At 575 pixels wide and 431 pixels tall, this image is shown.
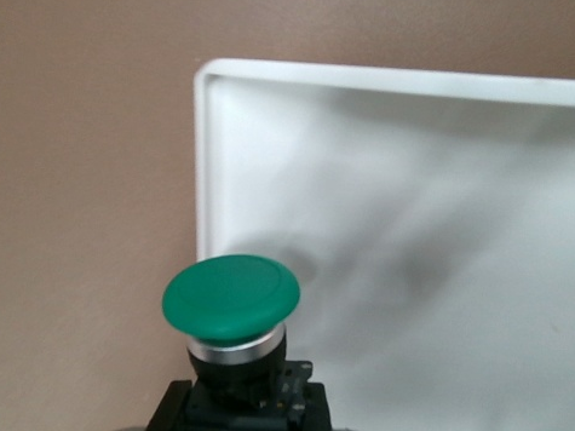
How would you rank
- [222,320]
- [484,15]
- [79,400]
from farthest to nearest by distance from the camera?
1. [79,400]
2. [484,15]
3. [222,320]

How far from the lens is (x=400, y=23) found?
0.700 feet

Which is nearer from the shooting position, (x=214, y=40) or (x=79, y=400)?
(x=214, y=40)

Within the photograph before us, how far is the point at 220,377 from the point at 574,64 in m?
0.20

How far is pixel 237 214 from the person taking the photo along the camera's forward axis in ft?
0.78

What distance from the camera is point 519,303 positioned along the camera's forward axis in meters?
0.21

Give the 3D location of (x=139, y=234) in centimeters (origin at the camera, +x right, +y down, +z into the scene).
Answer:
(-8.3, 1.1, 26.1)

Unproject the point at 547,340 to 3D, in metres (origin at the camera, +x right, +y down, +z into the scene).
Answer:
(0.119, 0.057, 0.211)

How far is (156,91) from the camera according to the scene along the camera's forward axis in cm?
23.5

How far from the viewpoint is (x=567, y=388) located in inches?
8.44

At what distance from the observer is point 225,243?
0.24 m

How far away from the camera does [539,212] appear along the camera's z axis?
201 mm

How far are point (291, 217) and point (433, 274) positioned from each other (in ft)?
0.24

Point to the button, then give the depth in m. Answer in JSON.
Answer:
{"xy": [231, 299], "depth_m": 0.125}

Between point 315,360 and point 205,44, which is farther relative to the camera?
point 315,360

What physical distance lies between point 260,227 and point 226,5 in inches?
4.11

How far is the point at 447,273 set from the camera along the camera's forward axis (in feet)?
0.71

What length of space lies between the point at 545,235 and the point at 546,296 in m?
0.03
